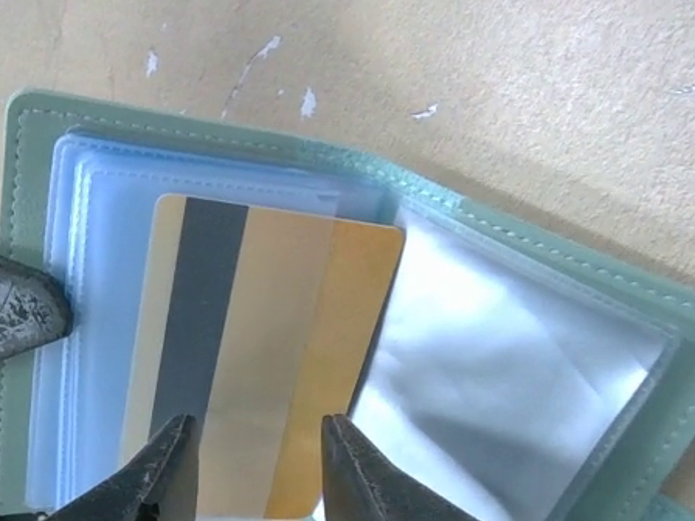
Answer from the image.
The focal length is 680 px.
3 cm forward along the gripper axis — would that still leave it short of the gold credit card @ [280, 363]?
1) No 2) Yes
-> 1
